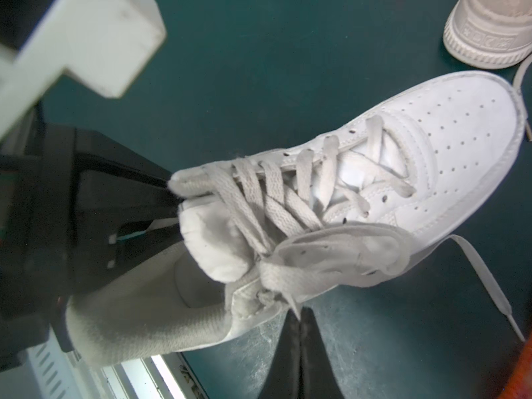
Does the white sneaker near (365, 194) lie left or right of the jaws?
right
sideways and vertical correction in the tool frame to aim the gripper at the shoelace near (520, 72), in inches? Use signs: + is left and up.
(-8.2, 3.6)
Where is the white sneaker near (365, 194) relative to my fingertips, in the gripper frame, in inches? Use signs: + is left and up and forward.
(-1.3, 1.4, 1.8)
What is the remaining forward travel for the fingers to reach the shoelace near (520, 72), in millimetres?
177
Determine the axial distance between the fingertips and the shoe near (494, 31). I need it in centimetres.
16.8
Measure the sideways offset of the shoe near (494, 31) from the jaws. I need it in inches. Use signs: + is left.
-6.5
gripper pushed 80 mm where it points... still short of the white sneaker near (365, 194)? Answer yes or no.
No.
